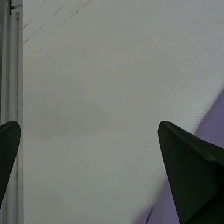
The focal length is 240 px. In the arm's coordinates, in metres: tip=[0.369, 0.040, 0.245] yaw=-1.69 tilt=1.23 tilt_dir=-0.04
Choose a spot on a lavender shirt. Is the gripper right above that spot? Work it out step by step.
Lavender shirt: at (182, 207)
Where the gripper would land: (126, 161)
Gap right in the picture ≈ 0.050 m
Gap up in the picture ≈ -0.044 m
Picture right, in the arm's axes = (cos(yaw), sin(yaw)) = (cos(-1.69), sin(-1.69)) = (-0.119, -0.993)
Picture up, in the arm's axes = (-sin(yaw), cos(yaw)) = (0.993, -0.119)
Move = gap right × picture right + gap up × picture up = 0.050 × (-0.119, -0.993) + (-0.044) × (0.993, -0.119) = (-0.050, -0.044) m
Target = tip + move = (0.369, 0.040) + (-0.050, -0.044) = (0.319, -0.004) m
Length of the move = √((-0.050)² + (-0.044)²) = 0.067 m
Lined up (within 0.02 m)? 0.067 ≥ 0.02, so no
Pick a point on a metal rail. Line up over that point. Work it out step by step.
Metal rail: at (9, 72)
Where the gripper would land: (126, 161)
Gap right in the picture ≈ -0.224 m
Gap up in the picture ≈ 0.175 m
Picture right, in the arm's axes = (cos(yaw), sin(yaw)) = (cos(-1.69), sin(-1.69)) = (-0.119, -0.993)
Picture up, in the arm's axes = (-sin(yaw), cos(yaw)) = (0.993, -0.119)
Move = gap right × picture right + gap up × picture up = -0.224 × (-0.119, -0.993) + 0.175 × (0.993, -0.119) = (0.200, 0.202) m
Target = tip + move = (0.369, 0.040) + (0.200, 0.202) = (0.569, 0.242) m
Length of the move = √(0.200² + 0.202²) = 0.284 m
Lined up already (within 0.02 m)? 0.284 ≥ 0.02, so no
